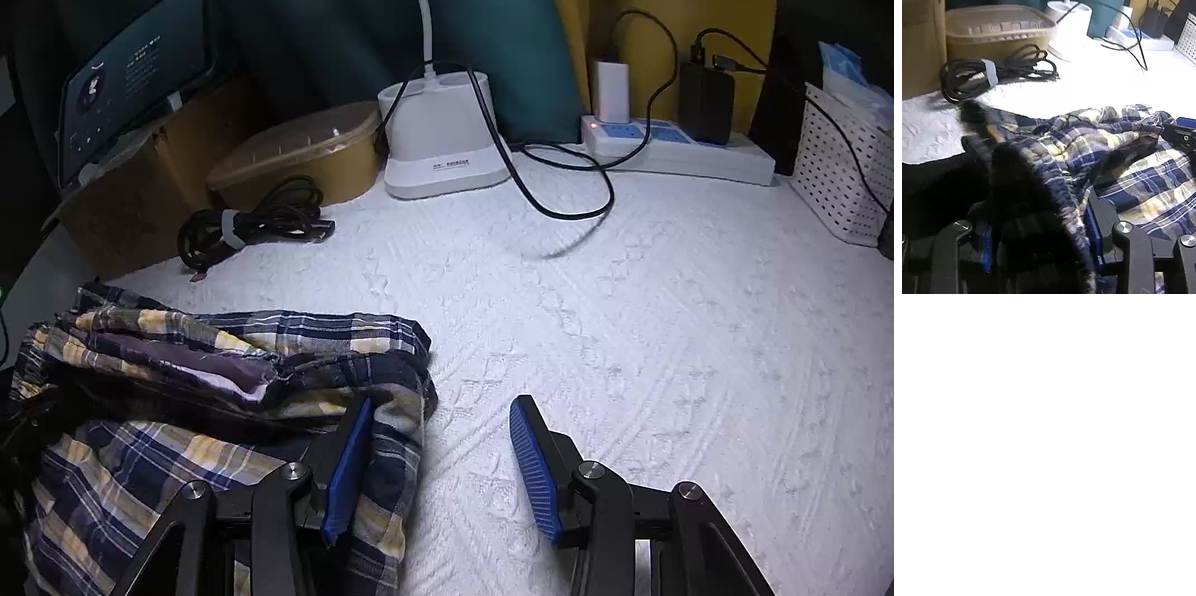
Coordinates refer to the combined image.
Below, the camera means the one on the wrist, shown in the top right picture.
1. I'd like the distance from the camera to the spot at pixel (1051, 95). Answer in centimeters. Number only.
26.6
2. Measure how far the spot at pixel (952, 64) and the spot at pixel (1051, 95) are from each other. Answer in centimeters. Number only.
12.5
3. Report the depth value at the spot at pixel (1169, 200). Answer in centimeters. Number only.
15.9
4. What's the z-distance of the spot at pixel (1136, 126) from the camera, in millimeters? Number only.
164
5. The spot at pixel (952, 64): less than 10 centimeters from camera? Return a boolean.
False
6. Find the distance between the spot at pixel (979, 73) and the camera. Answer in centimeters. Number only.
23.6
